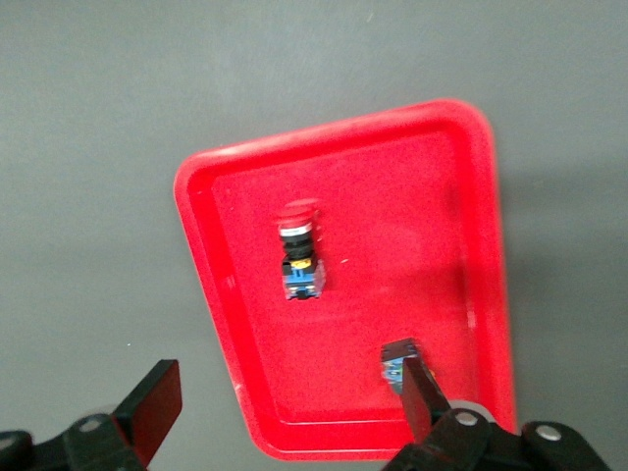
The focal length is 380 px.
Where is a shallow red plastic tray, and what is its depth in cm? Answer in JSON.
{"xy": [399, 179], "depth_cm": 32.3}
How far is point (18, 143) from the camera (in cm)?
38.1
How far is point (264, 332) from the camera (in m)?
0.40
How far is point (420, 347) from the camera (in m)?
0.37
